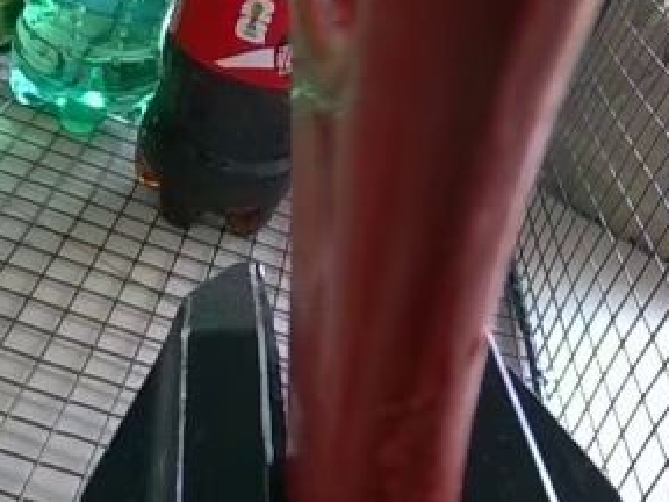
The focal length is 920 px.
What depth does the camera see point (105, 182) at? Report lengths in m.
Around 0.334 meters
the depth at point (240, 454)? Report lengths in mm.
Around 66 millimeters
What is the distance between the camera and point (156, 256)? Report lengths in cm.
Around 31.1 centimeters
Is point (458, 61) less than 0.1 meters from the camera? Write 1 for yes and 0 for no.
1
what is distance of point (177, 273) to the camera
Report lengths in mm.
Around 308 millimeters
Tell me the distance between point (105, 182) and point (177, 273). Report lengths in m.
Around 0.053 meters
